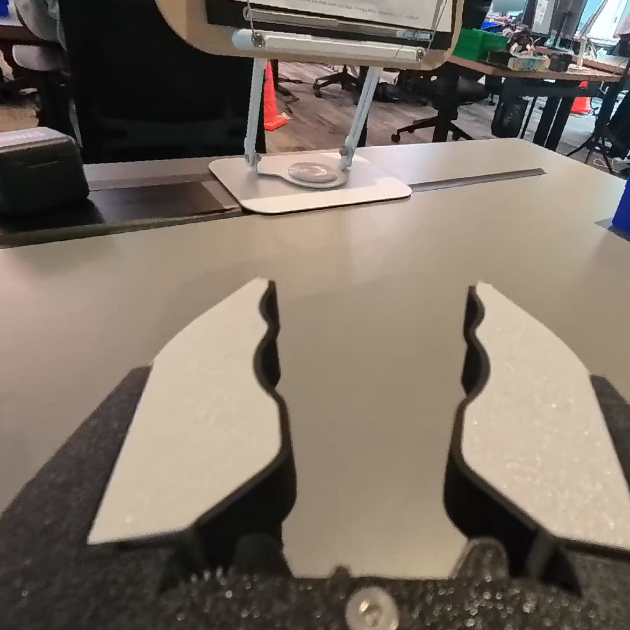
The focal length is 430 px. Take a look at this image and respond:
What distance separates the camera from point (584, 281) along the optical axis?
0.409 metres

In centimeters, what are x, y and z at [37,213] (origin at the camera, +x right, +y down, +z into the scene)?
(-24.6, -9.2, 43.7)

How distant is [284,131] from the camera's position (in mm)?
3329

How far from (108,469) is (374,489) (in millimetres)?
176

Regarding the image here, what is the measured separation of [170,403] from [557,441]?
0.071 m

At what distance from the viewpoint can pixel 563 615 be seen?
46 millimetres

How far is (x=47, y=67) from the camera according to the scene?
1.171 metres

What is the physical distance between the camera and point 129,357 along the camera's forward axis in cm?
29.5

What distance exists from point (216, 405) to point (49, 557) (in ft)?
0.103

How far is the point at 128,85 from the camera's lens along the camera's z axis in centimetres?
113.0

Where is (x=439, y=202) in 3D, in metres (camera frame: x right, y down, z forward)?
(0.165, -0.145, 0.544)

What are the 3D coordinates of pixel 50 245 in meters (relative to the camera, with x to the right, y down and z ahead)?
(-0.214, -0.057, 0.396)

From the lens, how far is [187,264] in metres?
0.388

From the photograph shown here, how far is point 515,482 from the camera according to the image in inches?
2.55

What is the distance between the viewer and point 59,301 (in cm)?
33.9
